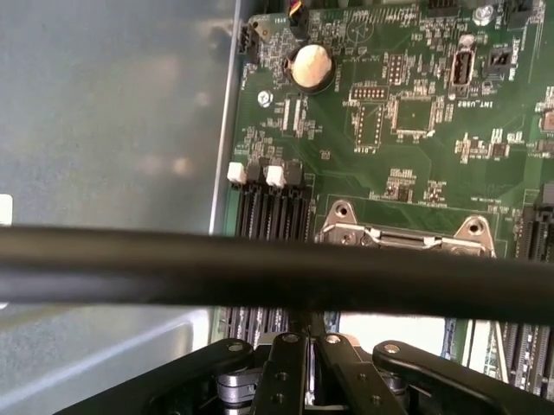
Question: quick check: the spot at pixel (228, 200) or the spot at pixel (140, 335) closer to cam?
Answer: spot at pixel (140, 335)

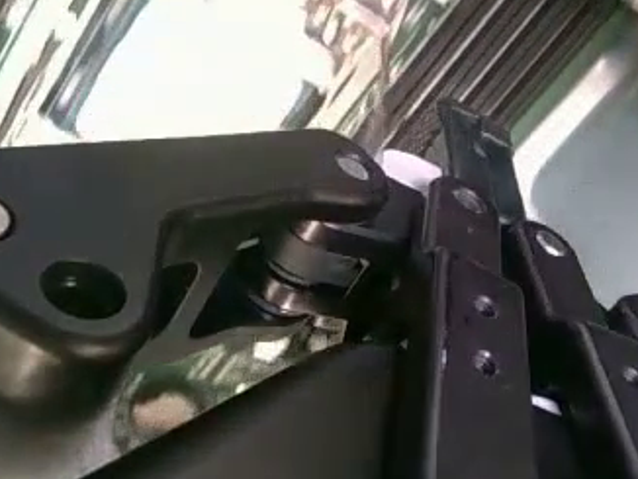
Question: quick check: the spot at pixel (507, 55) or the spot at pixel (619, 478) closer to cam?
Answer: spot at pixel (619, 478)

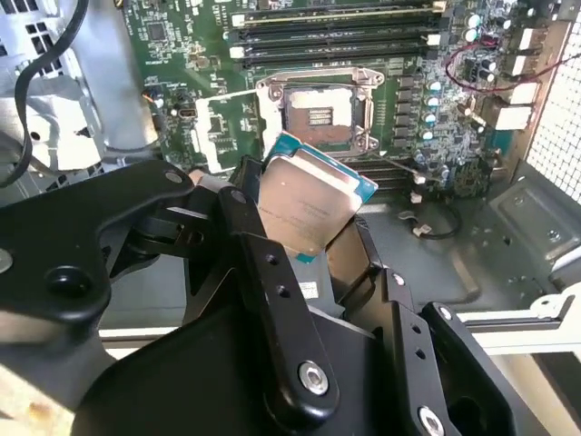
Question: quick check: the spot at pixel (155, 196) or the spot at pixel (329, 300) closer to cam?
Answer: spot at pixel (155, 196)

